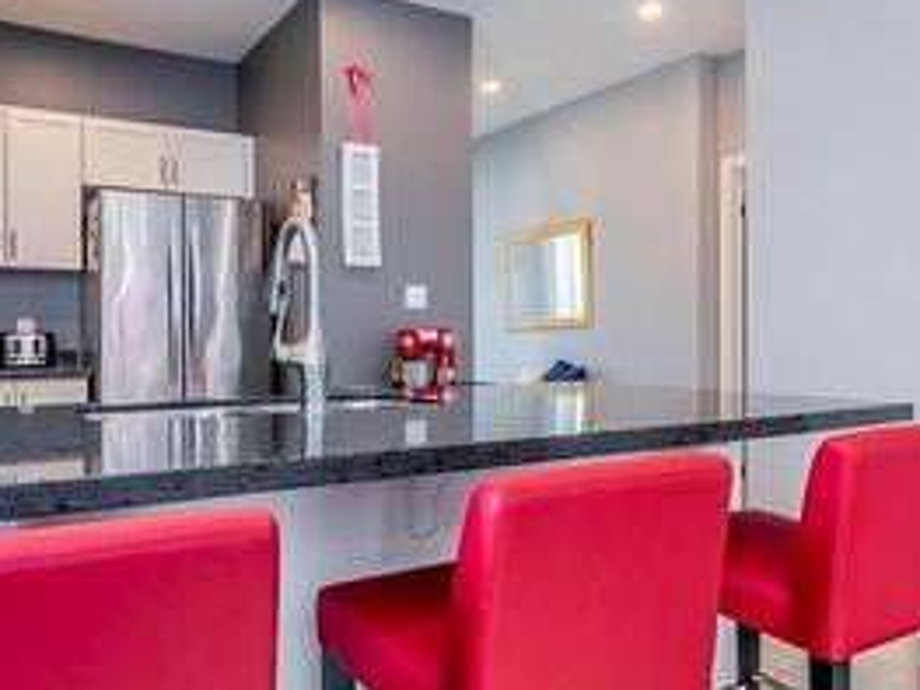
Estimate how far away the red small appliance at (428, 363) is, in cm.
348.9
